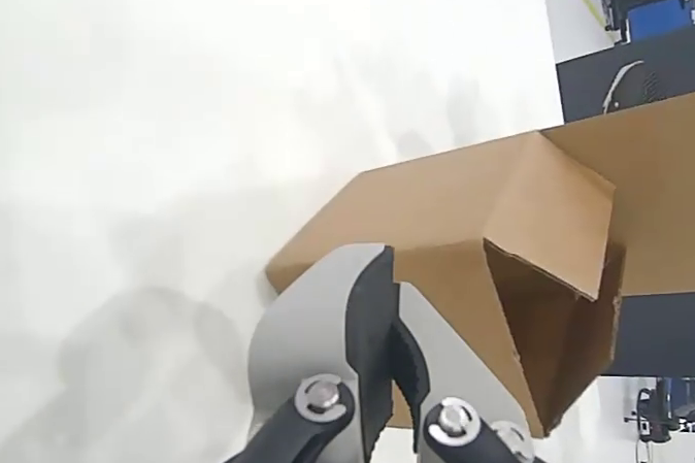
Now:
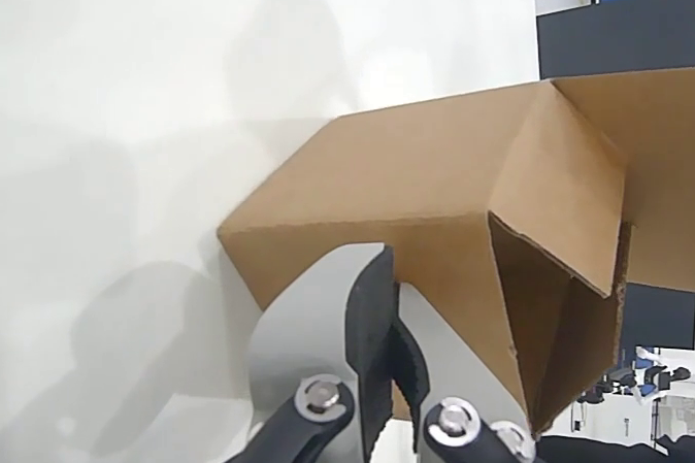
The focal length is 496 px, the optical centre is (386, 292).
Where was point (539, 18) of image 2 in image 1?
[559, 65]
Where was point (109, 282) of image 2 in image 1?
[182, 313]
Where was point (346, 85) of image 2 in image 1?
[373, 145]
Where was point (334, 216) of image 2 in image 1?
hidden
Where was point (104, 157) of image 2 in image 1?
[177, 217]
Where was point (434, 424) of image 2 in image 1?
on the gripper
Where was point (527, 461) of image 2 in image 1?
on the gripper
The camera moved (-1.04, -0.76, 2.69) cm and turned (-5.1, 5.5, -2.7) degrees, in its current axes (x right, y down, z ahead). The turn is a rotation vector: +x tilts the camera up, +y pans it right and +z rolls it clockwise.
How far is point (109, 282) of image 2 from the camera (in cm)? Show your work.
In image 1: (182, 313)
Lens distortion: small
Without the rotation = (182, 313) rotated by (5.1, -5.5, 2.7) degrees = (124, 257)
Disparity in y = 257 - 282 = -25 px
Pixels from centre = 257 - 292 = -35 px
Depth = (focal length × move down - pixels from centre × move ahead) / disparity = (496 × (-0.76) - (-35) × 2.69) / (-25) = (-376.96 - (-94.15)) / (-25) = -282.81 / (-25) = 11.3 cm
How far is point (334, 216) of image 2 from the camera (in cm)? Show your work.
In image 1: hidden, so can't triangulate
Estimated depth ≈ 13.5 cm
